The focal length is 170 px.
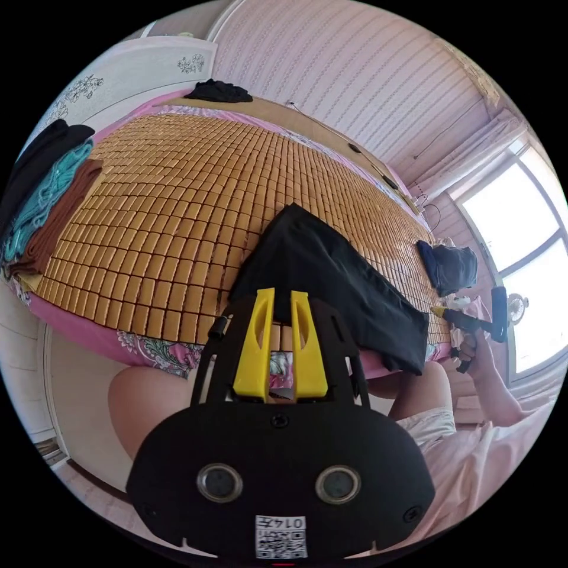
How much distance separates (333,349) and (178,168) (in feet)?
1.489

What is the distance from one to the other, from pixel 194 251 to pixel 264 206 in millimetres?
176

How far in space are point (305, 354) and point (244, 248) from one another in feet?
0.759

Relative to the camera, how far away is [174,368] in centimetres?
18.6

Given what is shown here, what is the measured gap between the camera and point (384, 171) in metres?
1.070

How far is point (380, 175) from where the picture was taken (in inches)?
36.64

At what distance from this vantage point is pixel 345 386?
0.060 meters

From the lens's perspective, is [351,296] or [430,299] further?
[430,299]

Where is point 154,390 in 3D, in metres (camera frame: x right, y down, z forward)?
(-0.181, 0.139, 0.160)

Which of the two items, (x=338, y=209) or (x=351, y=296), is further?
(x=338, y=209)

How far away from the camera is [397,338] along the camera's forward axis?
33.3 centimetres

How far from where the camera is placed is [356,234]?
0.445 meters

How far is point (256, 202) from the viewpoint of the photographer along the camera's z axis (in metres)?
0.321

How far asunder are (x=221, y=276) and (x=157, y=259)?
0.105 m

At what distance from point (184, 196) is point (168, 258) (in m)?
0.137

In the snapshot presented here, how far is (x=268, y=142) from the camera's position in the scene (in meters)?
0.466

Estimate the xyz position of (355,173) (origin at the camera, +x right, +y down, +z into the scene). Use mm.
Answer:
(358, -588, 685)

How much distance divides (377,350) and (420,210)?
1.296 m

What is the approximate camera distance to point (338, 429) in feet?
0.138

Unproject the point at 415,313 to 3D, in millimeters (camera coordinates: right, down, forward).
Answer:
(387, 73, 404)

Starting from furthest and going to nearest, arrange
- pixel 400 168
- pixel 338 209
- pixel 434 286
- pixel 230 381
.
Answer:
pixel 400 168 → pixel 434 286 → pixel 338 209 → pixel 230 381

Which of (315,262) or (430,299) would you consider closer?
(315,262)

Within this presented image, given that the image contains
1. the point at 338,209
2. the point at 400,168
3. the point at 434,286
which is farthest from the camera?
the point at 400,168
